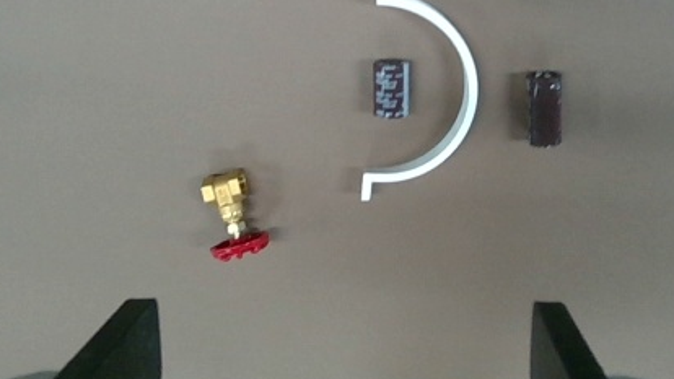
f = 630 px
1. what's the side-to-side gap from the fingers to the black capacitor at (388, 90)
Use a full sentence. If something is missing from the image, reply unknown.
For the fingers to line up with the black capacitor at (388, 90), the hand should shift 13 mm to the right.
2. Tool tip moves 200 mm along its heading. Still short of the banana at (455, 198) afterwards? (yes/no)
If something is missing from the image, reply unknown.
unknown
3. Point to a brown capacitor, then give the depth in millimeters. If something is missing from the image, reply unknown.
(544, 106), 527 mm
